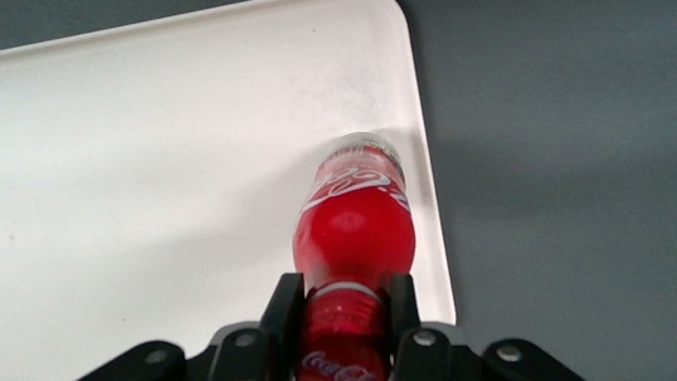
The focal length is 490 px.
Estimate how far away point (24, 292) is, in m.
0.351
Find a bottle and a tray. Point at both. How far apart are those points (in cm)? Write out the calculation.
Bottle: pixel (355, 234), depth ≈ 17.1 cm
Tray: pixel (142, 156), depth ≈ 32.9 cm
Gap across the image ≈ 15.1 cm
Depth gap = 32.9 - 17.1 = 15.8 cm
Distance = sqrt(gap across the image^2 + depth gap^2) = sqrt(15.1^2 + 15.8^2) = 21.9 cm
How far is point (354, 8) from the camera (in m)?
0.308
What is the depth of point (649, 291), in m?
0.338
